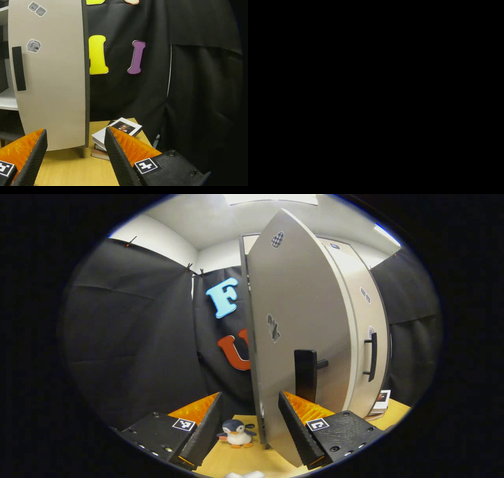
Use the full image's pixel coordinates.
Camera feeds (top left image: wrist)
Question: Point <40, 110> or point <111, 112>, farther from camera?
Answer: point <111, 112>

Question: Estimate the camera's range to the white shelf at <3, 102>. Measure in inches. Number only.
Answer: 16.2

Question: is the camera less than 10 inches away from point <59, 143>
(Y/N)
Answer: N

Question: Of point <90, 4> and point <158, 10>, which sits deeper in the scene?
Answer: point <158, 10>

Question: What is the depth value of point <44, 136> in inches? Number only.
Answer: 4.7

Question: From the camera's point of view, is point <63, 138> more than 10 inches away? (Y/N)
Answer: Y

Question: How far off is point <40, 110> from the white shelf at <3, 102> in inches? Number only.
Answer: 8.6

